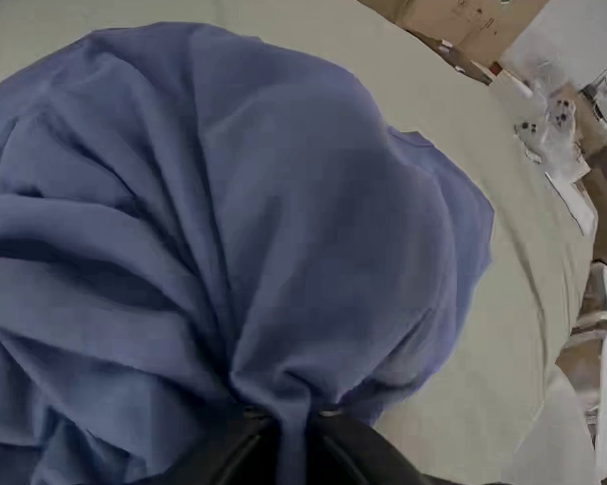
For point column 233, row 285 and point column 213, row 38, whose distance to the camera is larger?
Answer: Point column 213, row 38 lies farther out.
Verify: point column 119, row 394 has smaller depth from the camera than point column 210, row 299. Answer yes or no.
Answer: yes
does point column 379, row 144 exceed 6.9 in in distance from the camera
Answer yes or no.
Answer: no
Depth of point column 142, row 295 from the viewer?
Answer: It's roughly 3.9 in from the lens.
